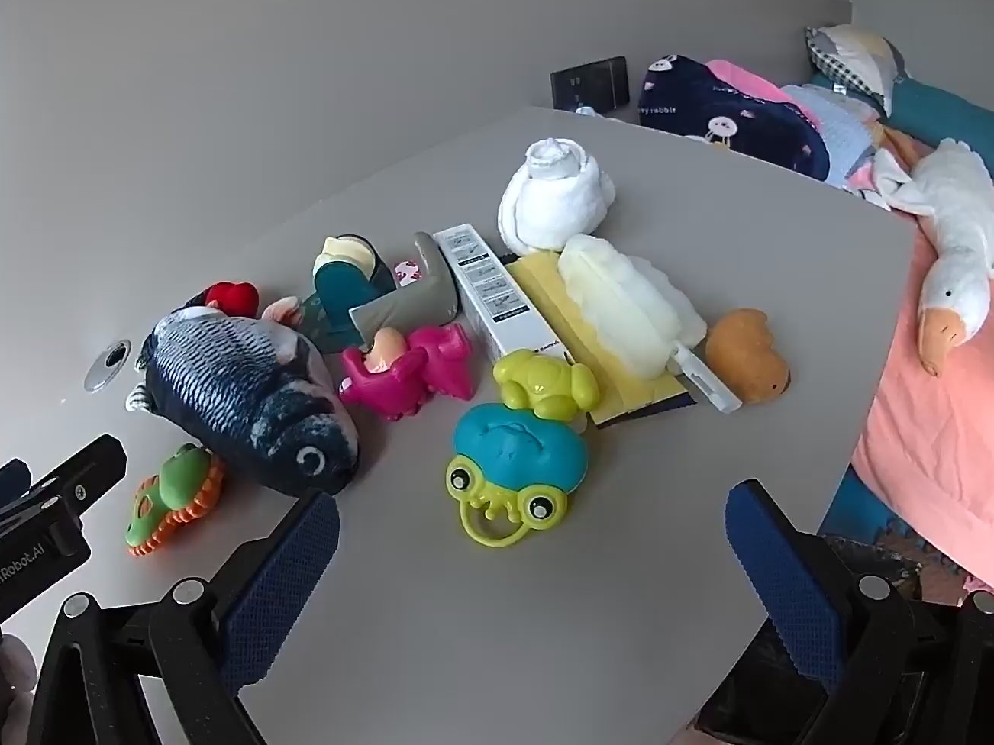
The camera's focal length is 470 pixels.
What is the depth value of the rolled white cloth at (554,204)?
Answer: 25.9 cm
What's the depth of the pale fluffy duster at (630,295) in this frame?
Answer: 20.5 cm
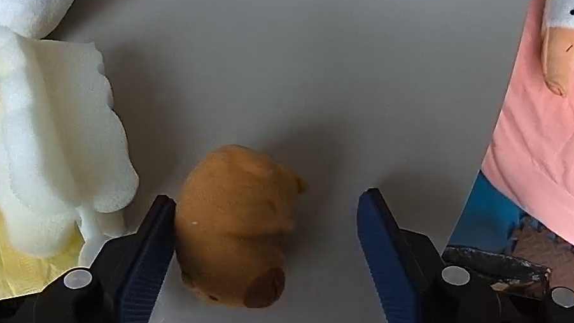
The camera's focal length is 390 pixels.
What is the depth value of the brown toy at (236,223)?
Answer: 9.7 cm
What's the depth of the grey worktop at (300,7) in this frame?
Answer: 19.0 cm
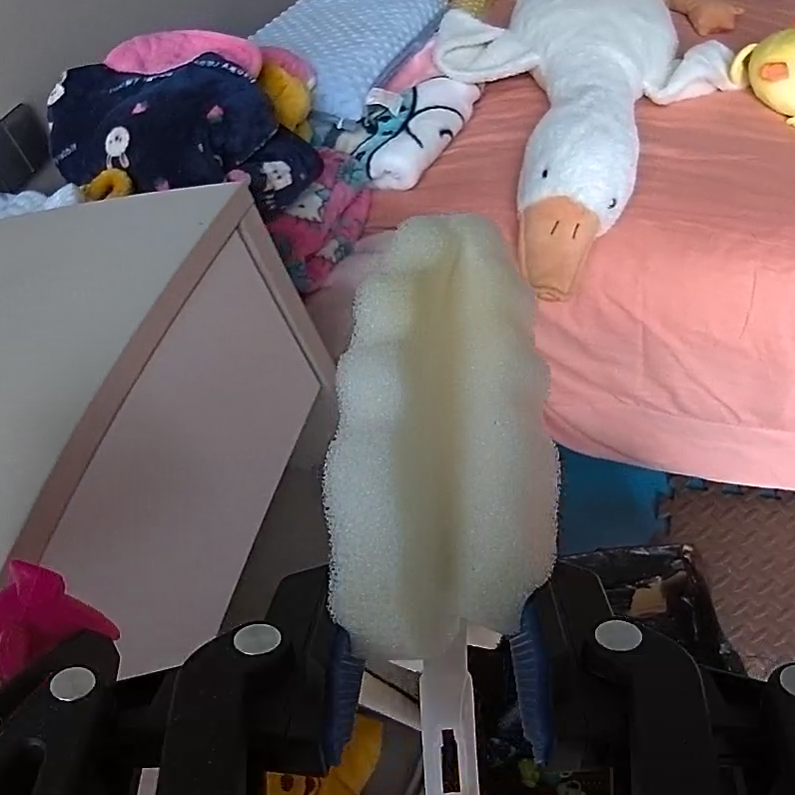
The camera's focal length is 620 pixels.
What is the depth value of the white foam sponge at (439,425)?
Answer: 9.4 cm
